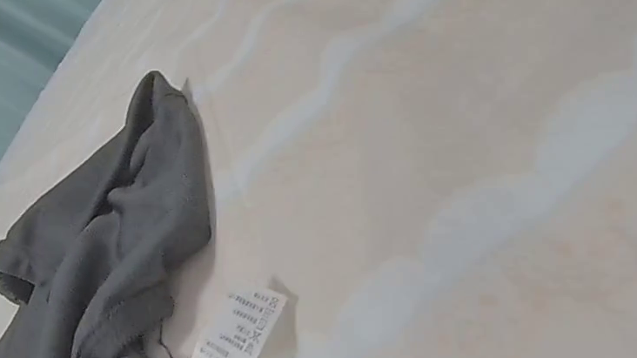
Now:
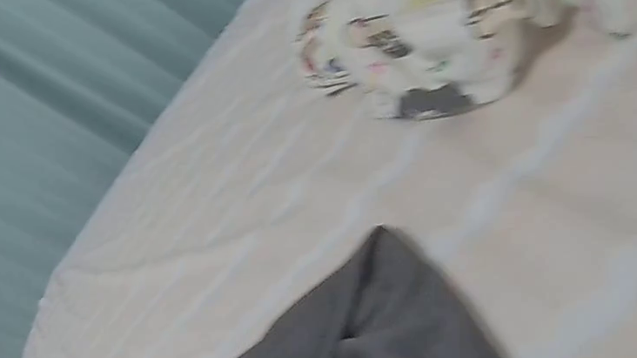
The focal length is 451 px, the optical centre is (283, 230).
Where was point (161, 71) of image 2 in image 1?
out of view
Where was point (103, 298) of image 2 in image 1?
[5, 202]
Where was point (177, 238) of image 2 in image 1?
[60, 132]
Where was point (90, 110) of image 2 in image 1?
[21, 26]
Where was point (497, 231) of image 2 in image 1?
[253, 57]
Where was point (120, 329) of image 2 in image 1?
[8, 225]
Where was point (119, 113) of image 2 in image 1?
[51, 30]
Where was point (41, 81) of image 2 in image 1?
out of view
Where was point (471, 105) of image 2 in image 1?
out of view
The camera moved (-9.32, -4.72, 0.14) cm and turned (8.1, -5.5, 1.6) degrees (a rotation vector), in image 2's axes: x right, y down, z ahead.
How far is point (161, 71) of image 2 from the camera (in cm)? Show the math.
Same point in image 1: out of view, so can't triangulate
Depth by eye ≈ 142.5 cm
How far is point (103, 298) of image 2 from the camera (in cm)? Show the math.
Same point in image 1: (5, 202)
Lens distortion: too large to triangulate
Depth by eye ≈ 69.7 cm
